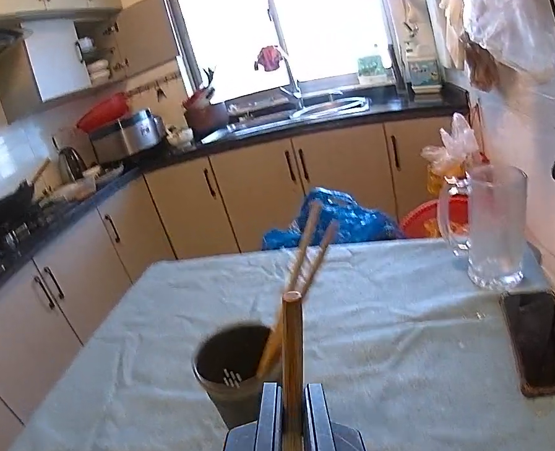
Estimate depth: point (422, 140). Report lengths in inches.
53.8 inches.
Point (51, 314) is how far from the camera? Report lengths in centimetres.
109.8 centimetres.
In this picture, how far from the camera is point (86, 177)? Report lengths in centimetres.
160.9 centimetres.
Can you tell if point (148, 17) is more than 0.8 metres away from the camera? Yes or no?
Yes.
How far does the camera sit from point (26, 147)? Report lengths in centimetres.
161.9 centimetres.
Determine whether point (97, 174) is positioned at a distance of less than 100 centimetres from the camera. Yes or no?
No.
